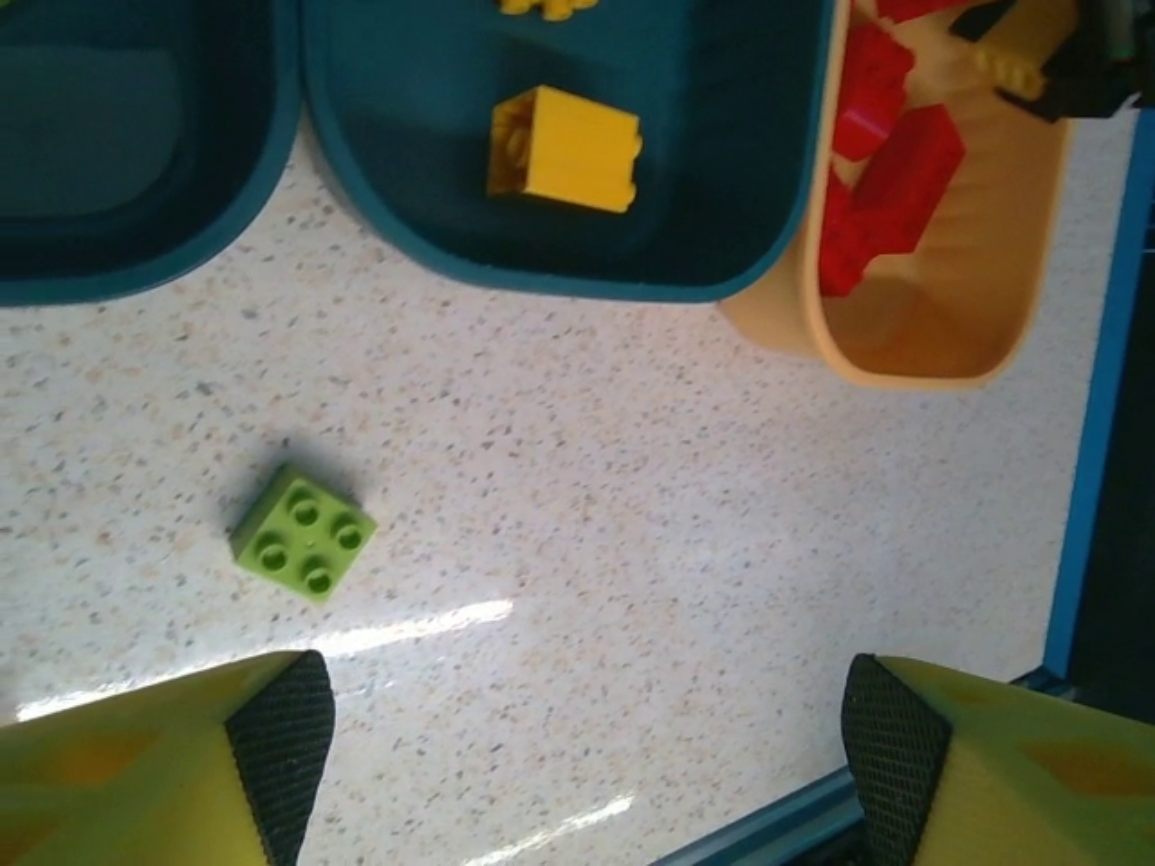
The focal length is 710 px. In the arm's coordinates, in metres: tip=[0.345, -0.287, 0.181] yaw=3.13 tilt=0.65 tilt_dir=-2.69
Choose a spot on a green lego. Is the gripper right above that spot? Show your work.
Green lego: at (302, 536)
Where the gripper would land: (305, 453)
Offset right in the image ≈ -0.007 m
Offset up in the image ≈ -0.021 m
Image right, in the arm's axes = (cos(yaw), sin(yaw)) = (cos(3.13), sin(3.13)) = (-1.000, 0.012)
Image up, in the arm's axes = (-sin(yaw), cos(yaw)) = (-0.012, -1.000)
Move = offset right × image right + offset up × image up = -0.007 × (-1.000, 0.012) + (-0.021) × (-0.012, -1.000) = (0.007, 0.021) m
New position = tip + move = (0.345, -0.287) + (0.007, 0.021) = (0.352, -0.266) m
Distance to move = √(0.007² + 0.021²) = 0.022 m
Lined up (within 0.02 m)? 0.022 ≥ 0.02, so no
